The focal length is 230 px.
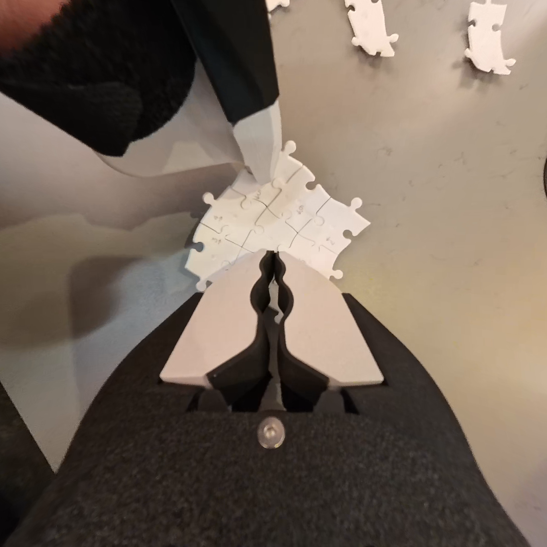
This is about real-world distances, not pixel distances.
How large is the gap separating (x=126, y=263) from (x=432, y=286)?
7.87 inches

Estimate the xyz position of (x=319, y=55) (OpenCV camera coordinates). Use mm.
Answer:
(32, -154, 162)

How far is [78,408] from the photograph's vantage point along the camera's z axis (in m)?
0.130

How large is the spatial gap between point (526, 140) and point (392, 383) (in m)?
0.233

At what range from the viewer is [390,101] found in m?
0.165

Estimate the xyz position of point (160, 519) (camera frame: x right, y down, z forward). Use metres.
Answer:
(-0.019, 0.041, 0.038)

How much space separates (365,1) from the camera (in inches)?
6.46

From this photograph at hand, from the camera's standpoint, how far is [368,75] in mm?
164

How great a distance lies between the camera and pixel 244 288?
9.7cm

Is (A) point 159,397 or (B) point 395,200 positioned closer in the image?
(A) point 159,397

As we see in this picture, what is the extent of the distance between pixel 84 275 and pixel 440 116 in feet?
0.862

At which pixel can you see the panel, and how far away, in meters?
(281, 213), 0.136 meters

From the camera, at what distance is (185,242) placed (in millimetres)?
144

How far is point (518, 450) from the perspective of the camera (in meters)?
0.154

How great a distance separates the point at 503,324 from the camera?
6.30 inches

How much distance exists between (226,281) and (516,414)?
8.43 inches

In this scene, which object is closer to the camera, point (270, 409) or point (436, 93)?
point (270, 409)

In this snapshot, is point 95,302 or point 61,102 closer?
point 61,102
